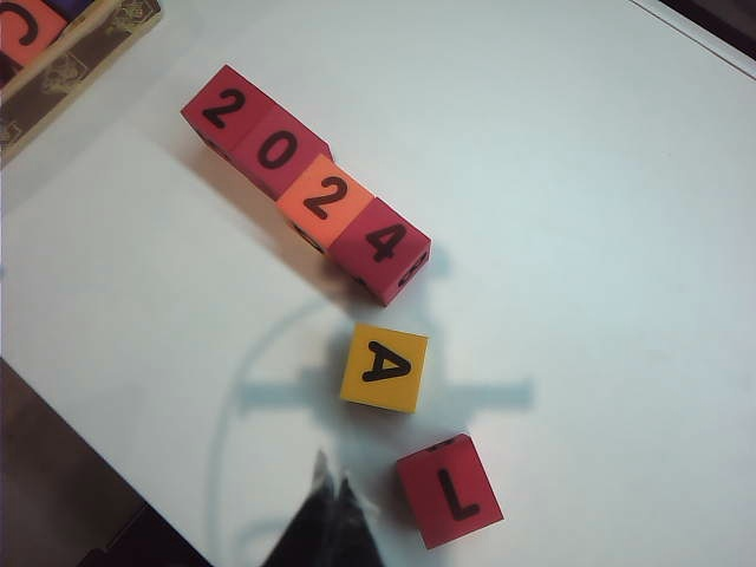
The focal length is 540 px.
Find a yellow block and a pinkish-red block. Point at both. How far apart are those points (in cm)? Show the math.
Yellow block: pixel (384, 363), depth ≈ 34.8 cm
Pinkish-red block: pixel (379, 248), depth ≈ 36.5 cm
Difference in the image plane ≈ 7.6 cm
Depth difference = 36.5 − 34.8 = 1.7 cm
Total distance = √(difference in the image plane² + depth difference²) = √(7.6² + 1.7²) = 7.8 cm
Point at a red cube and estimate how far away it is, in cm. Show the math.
Position in the image: (444, 481)
Edge pixels: (410, 505), (484, 475)
Size in pixels = √((484 − 410)² + (505 − 475)²) = 80 px
Physical size ≈ 4.9 cm
Depth = focal length × physical size / size in pixels = 540 × 4.9 / 80 = 33.1 cm
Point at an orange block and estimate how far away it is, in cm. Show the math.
Position in the image: (324, 200)
Edge pixels: (297, 229), (347, 175)
Size in pixels = √((347 − 297)² + (229 − 175)²) = 74 px
Physical size ≈ 5.1 cm
Depth = focal length × physical size / size in pixels = 540 × 5.1 / 74 = 37.2 cm
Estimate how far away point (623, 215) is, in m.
0.414
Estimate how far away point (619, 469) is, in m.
0.375
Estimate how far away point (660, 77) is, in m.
0.438
